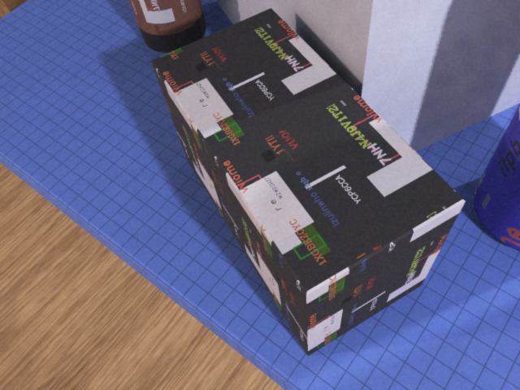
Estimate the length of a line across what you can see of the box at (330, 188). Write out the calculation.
Physical size ≈ 14.5 cm
Opposite edges: (230, 26), (398, 298)
Size in pixels = √((398 − 230)² + (298 − 26)²) = 320 px
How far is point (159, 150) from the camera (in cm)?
27.8
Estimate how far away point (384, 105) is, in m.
0.21
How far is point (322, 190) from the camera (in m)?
0.16
